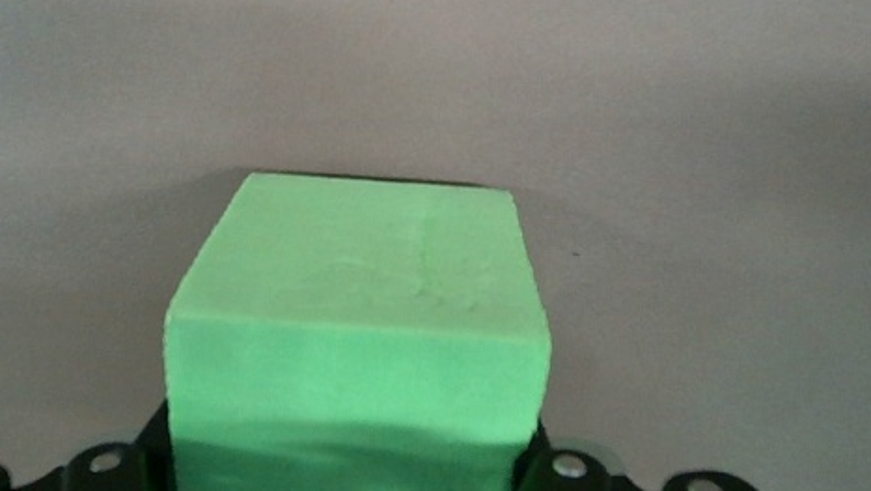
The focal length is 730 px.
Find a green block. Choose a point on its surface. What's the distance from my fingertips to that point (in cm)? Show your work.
Where the fingertips would meet: pixel (355, 418), depth ≈ 16.4 cm
Green block: pixel (355, 331), depth ≈ 11.3 cm
Forward = object depth - fingertip depth = 11.3 - 16.4 = -5.1 cm
Right of the fingertips ≈ 0.3 cm
Down from the fingertips ≈ -3.3 cm
Straight-line distance = √(forward² + right² + down²) = √((-5.1)² + 0.3² + (-3.3)²) = 6.1 cm
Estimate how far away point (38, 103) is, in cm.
16.9
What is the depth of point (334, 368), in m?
0.115
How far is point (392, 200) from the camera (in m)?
0.157
